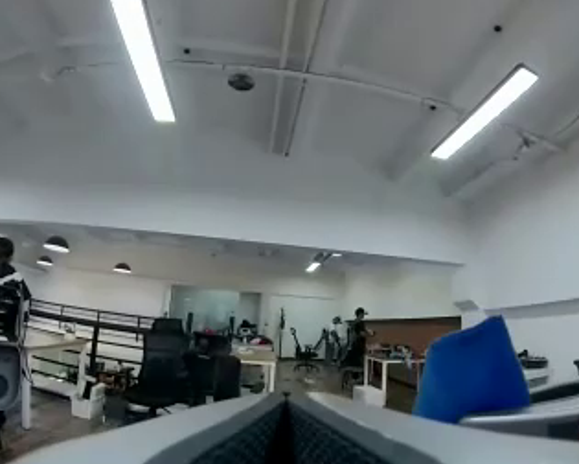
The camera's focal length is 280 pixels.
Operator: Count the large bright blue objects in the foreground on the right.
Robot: Just one.
Operator: Distance from the surface at (x=171, y=109) to the spot @ (x=467, y=371)? Roughly is fine.
Robot: about 2.5 m
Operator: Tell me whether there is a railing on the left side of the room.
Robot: Yes, there is a dark railing on the left side of the room.
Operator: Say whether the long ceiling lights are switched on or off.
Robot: The long ceiling lights are switched on.
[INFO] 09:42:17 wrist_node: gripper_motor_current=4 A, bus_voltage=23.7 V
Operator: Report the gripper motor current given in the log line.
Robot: The gripper motor current is 4 A.
Operator: Is the surface at (x=364, y=46) less than 5 m away from where the picture was taken?
Robot: yes
Operator: Going by depth from the camera, is the surface at (x=52, y=271) the nearer one relative to the spot @ (x=467, y=371)?
Robot: no
